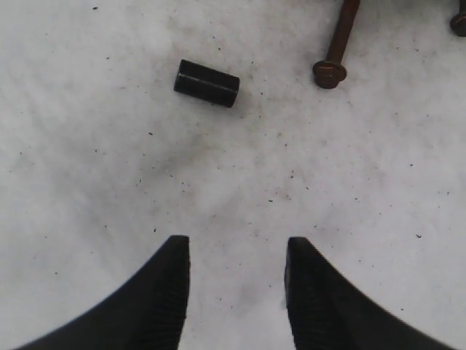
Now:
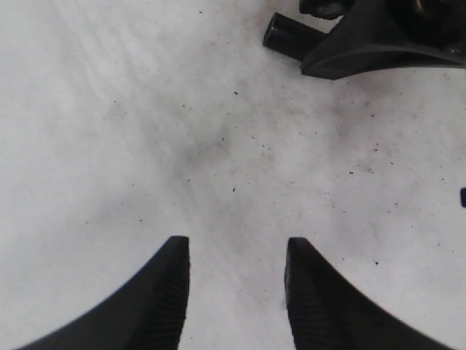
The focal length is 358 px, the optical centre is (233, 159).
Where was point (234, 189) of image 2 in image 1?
[155, 230]
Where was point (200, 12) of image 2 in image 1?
[107, 58]
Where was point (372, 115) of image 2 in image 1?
[285, 145]
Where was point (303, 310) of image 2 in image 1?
on the gripper
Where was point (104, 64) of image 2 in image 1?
[8, 116]
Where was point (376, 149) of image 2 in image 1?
[291, 176]
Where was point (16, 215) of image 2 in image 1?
out of view
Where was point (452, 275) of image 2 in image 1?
[375, 290]
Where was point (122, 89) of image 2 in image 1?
[29, 139]
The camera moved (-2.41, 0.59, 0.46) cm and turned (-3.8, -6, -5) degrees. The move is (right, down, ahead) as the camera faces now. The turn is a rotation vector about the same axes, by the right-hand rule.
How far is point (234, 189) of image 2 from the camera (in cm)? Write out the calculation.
Match in image 1: (155, 230)
Lens distortion: small
Without the rotation = (155, 230) rotated by (3.8, 6, 5) degrees = (189, 199)
Shift in x = 189 - 234 = -45 px
Pixels from centre = 189 - 233 = -44 px
Depth = (focal length · move right - pixels from centre · move ahead) / shift = (358 · (-2.41) - (-44) · 0.46) / (-45) = (-862.78 - (-20.24)) / (-45) = -842.54 / (-45) = 18.7 cm
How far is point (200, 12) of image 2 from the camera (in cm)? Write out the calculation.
Match in image 1: (107, 58)
Lens distortion: small
Without the rotation = (107, 58) rotated by (3.8, 6, 5) degrees = (156, 26)
Shift in x = 156 - 200 = -44 px
Pixels from centre = 156 - 233 = -77 px
Depth = (focal length · move right - pixels from centre · move ahead) / shift = (358 · (-2.41) - (-77) · 0.46) / (-44) = (-862.78 - (-35.42)) / (-44) = -827.36 / (-44) = 18.8 cm
